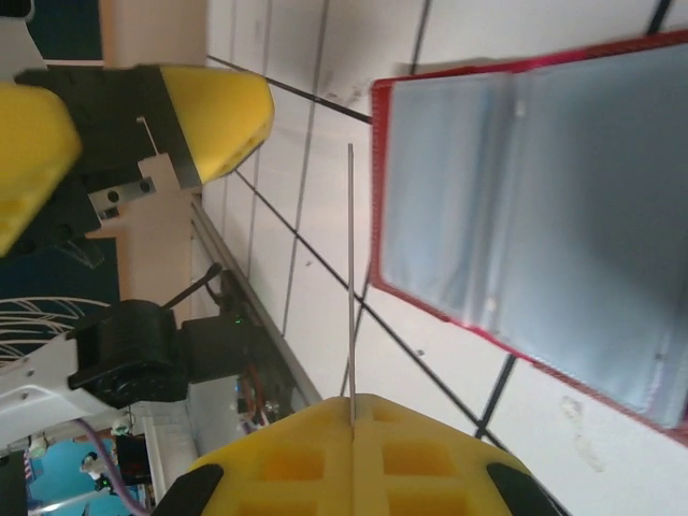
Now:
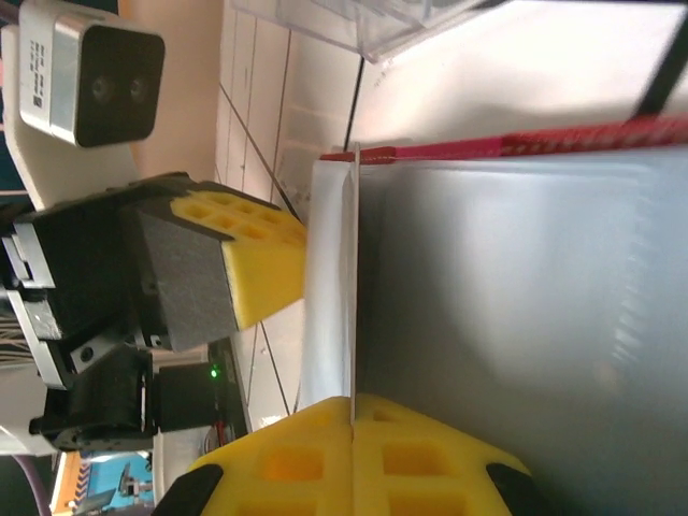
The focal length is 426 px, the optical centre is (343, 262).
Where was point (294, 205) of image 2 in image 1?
[350, 106]
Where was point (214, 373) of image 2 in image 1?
[238, 321]
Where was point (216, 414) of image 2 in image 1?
[246, 359]
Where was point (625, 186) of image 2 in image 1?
out of view
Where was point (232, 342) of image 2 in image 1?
[252, 291]
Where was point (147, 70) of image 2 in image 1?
moved
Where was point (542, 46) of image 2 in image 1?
out of view
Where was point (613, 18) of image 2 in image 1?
out of view
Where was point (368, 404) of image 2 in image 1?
on the gripper
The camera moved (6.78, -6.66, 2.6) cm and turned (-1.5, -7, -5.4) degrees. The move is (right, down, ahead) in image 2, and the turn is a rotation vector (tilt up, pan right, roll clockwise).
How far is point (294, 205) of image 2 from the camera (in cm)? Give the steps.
Match in image 1: (350, 106)
Lens distortion: small
Without the rotation = (350, 106) rotated by (1.5, 7, 5.4) degrees = (418, 95)
Disparity in x = 418 − 294 = 124 px
Pixels from centre = 418 − 343 = 75 px
Depth = (focal length × move right − pixels from centre × move ahead) / disparity = (426 × 6.78 − 75 × 2.6) / 124 = (2888.28 − 195) / 124 = 2693.28 / 124 = 21.7 cm
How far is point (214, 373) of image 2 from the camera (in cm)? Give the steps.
Match in image 1: (238, 321)
Lens distortion: small
Without the rotation = (238, 321) rotated by (1.5, 7, 5.4) degrees = (288, 301)
Disparity in x = 288 − 214 = 74 px
Pixels from centre = 288 − 343 = -55 px
Depth = (focal length × move right − pixels from centre × move ahead) / disparity = (426 × 6.78 − (-55) × 2.6) / 74 = (2888.28 − (-143)) / 74 = 3031.28 / 74 = 41.0 cm
